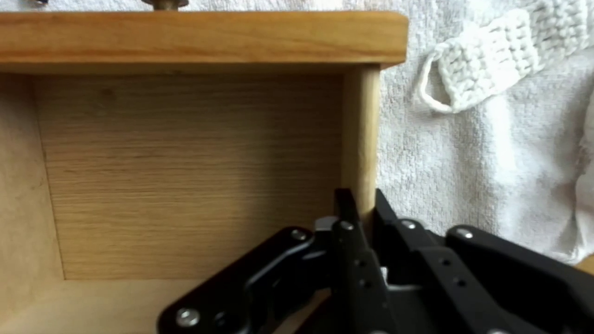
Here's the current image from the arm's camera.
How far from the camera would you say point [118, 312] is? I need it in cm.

Around 19.1cm.

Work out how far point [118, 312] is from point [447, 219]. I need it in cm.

Roughly 22.9cm in a straight line.

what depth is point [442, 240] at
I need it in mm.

The depth is 124mm.

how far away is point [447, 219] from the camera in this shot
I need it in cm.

Roughly 26.0cm from the viewpoint.

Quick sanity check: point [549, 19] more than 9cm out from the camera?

yes

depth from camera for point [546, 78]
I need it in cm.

Estimated at 23.2cm.

